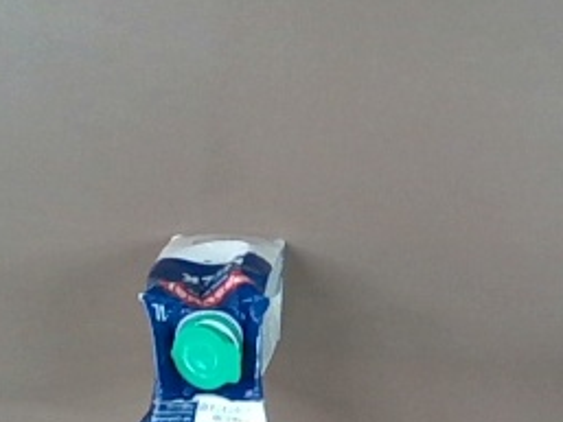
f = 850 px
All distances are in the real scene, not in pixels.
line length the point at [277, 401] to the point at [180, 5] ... 27.0 centimetres
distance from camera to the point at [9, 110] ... 56.8 centimetres
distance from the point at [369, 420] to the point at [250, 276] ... 20.9 centimetres
